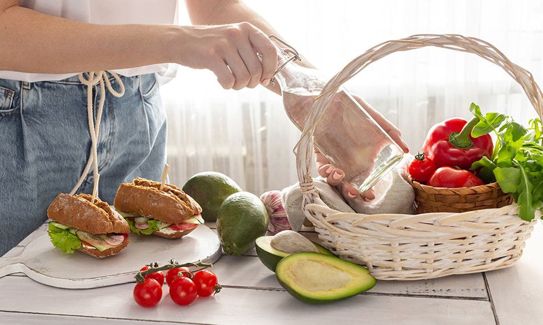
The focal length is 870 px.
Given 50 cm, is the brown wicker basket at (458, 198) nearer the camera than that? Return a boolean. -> false
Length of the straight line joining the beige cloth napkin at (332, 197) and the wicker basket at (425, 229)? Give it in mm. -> 136 mm
